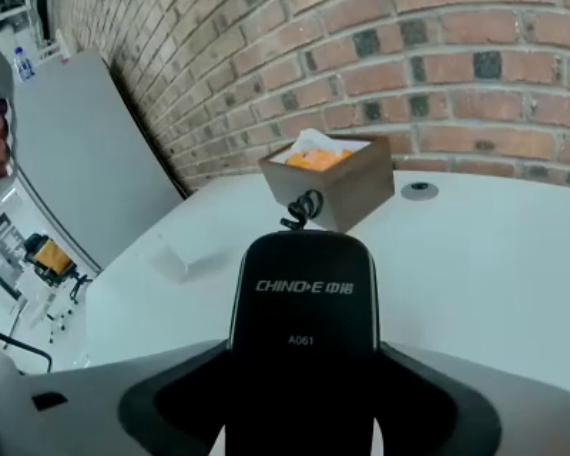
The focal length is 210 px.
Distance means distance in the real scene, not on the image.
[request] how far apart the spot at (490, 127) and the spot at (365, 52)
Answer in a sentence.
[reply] The direct distance between the spot at (490, 127) and the spot at (365, 52) works out to 9.3 inches.
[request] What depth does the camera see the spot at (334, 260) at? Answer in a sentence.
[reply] The distance from the camera to the spot at (334, 260) is 4.0 inches.
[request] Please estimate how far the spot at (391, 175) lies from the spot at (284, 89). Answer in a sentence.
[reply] In the real scene, the spot at (391, 175) and the spot at (284, 89) are separated by 12.1 inches, point to point.
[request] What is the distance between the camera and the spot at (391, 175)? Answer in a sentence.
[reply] The depth of the spot at (391, 175) is 11.8 inches.
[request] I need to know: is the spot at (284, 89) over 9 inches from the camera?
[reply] yes
